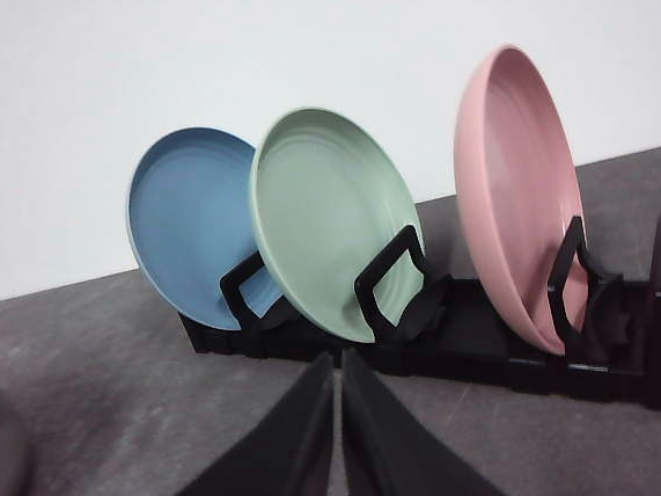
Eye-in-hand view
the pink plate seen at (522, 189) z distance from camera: 39 cm
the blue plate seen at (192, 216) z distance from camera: 51 cm
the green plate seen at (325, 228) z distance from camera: 44 cm
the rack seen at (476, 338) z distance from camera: 40 cm
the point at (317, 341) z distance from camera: 43 cm
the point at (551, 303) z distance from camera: 31 cm
